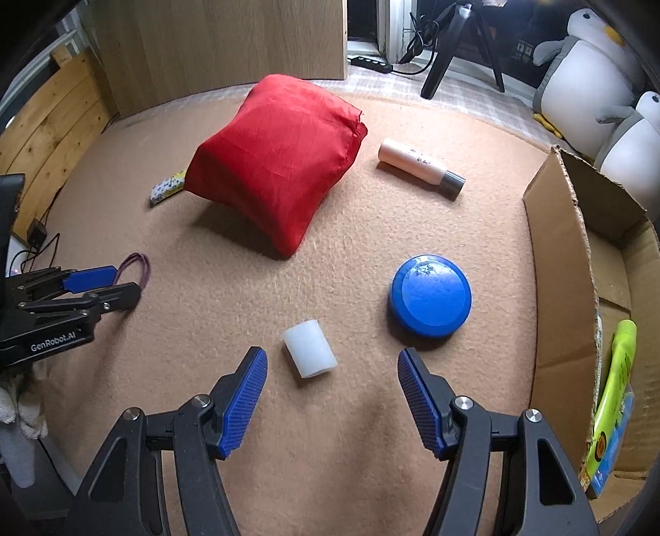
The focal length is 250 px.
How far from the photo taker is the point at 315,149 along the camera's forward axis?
0.486 feet

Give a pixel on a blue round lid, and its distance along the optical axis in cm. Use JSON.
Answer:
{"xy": [429, 295], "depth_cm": 13.6}

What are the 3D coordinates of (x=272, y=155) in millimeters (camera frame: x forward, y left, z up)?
(142, 37, 82)

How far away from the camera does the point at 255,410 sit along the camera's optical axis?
0.441 ft

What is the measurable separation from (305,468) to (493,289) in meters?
0.164

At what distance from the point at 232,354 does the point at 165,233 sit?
13.1 centimetres

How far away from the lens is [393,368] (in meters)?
0.137

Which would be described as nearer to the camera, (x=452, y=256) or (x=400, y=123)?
(x=452, y=256)

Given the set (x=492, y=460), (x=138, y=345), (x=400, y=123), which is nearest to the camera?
(x=492, y=460)

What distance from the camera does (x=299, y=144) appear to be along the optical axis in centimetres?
14.5

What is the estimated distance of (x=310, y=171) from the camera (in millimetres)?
150

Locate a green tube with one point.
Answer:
(615, 392)

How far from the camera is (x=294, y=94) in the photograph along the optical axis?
0.143 m

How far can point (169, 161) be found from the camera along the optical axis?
22.9 centimetres

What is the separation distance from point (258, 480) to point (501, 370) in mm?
166

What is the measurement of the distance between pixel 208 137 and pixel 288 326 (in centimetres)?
24.4

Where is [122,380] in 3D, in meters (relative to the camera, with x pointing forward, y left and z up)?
(0.144, 0.170, -0.077)

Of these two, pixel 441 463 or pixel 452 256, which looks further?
pixel 452 256

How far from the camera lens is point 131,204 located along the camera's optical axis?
21.2cm

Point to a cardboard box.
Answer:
[561,297]

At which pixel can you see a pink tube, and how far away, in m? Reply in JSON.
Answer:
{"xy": [421, 169], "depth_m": 0.172}

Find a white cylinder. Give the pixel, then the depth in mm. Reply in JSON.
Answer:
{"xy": [309, 349], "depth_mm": 133}

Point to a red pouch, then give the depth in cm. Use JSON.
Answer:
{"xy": [281, 165], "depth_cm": 14.4}
